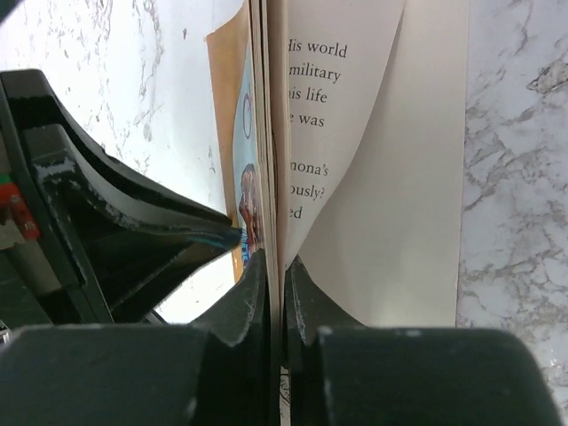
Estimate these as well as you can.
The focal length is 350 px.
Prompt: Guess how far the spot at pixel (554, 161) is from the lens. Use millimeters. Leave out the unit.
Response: 102

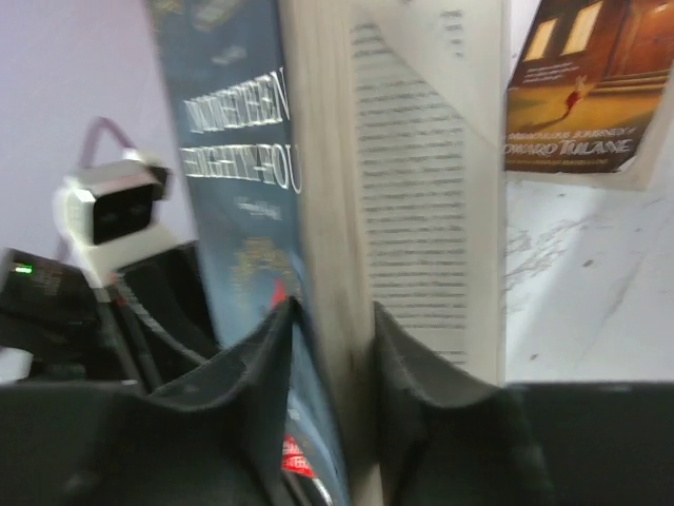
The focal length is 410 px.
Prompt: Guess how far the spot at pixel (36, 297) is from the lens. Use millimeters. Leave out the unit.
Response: 266

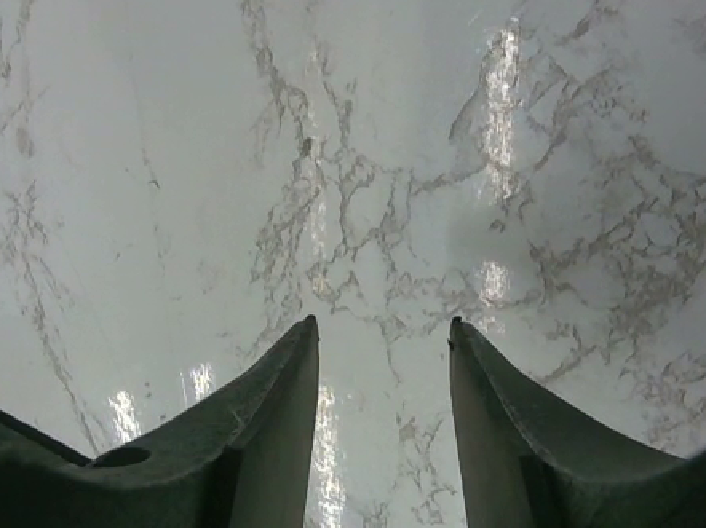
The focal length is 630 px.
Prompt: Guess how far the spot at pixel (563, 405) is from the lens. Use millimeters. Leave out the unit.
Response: 92

